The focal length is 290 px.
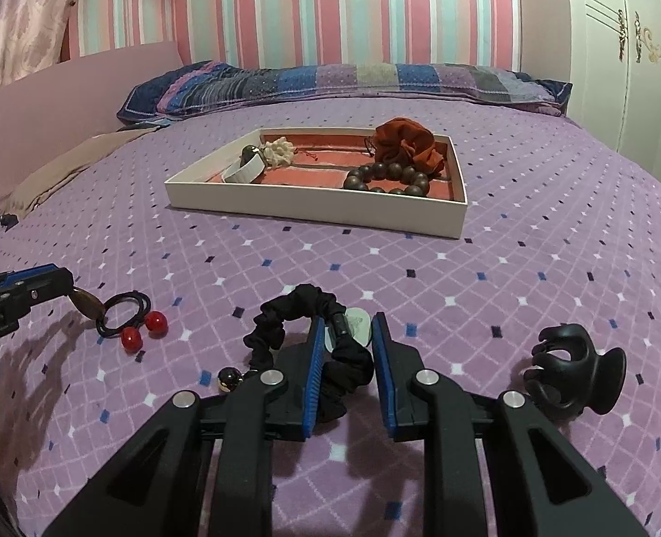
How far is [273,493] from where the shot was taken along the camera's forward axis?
0.094 m

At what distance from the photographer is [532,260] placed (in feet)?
0.632

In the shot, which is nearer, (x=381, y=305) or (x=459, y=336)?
(x=459, y=336)

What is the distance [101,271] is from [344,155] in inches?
14.03

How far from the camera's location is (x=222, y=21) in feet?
4.123

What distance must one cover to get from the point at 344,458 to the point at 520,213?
0.927 feet

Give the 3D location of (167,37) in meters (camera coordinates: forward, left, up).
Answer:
(1.305, 1.216, 1.627)

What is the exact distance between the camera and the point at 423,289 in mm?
183

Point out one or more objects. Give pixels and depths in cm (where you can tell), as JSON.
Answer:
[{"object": "amber stone", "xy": [86, 303]}, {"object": "striped pillow", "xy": [345, 83], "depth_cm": 94.9}, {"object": "white jewelry tray", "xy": [317, 207], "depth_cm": 25.0}, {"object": "black scrunchie", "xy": [298, 324]}, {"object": "small metal bell", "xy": [230, 378], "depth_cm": 12.9}, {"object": "brown bead bracelet", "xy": [390, 175]}]

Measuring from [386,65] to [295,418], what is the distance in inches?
48.89

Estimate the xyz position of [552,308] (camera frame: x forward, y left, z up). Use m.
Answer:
(0.151, -0.149, -0.030)

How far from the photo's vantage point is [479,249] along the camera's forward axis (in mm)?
214

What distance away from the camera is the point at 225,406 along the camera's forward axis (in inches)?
2.72

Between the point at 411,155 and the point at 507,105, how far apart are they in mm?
995

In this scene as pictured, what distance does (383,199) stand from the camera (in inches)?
8.92

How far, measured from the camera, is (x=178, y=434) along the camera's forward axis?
5.2cm

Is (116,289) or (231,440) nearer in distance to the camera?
(231,440)

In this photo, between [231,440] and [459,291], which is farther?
[459,291]
